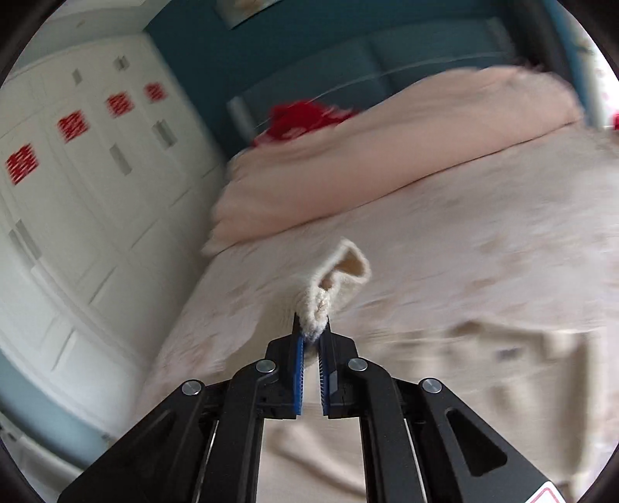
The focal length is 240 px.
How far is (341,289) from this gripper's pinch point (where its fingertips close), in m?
0.026

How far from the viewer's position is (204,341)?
0.457 meters

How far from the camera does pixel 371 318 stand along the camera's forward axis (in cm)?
33.1

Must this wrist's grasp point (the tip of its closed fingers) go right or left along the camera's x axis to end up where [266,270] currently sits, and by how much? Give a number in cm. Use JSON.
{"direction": "left", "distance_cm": 10.5}

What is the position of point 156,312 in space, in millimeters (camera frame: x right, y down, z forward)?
(-847, 287, 1091)

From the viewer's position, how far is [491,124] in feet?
1.681

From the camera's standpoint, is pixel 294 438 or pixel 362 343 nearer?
pixel 294 438

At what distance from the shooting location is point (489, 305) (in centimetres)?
24.8

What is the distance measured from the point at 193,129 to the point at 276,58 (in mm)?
864

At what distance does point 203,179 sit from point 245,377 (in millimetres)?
1822

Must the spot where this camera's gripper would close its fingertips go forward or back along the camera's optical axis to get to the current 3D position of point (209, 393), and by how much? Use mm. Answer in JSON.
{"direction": "back", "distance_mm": 64}

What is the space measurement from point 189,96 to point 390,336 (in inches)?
80.03

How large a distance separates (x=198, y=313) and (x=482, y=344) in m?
0.591

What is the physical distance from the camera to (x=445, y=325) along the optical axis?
0.267m

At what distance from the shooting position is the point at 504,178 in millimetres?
396

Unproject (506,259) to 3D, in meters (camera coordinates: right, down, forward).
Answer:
(0.301, 0.000, 0.276)

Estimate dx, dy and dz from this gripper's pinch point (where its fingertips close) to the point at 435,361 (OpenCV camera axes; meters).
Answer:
(0.147, 0.085, 0.111)

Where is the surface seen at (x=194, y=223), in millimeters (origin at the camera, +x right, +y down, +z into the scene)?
(-784, -246, 1468)

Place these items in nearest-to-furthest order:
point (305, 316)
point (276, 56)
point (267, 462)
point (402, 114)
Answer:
point (305, 316), point (267, 462), point (402, 114), point (276, 56)

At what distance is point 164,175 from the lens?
1.277 metres

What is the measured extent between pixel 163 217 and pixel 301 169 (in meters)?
1.057

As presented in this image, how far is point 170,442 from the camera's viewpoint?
0.137ft

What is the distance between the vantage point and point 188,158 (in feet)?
4.866

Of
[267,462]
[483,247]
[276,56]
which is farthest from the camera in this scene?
[276,56]

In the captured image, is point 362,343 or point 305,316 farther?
point 362,343

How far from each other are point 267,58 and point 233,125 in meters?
0.562

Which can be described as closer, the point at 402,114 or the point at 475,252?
the point at 475,252
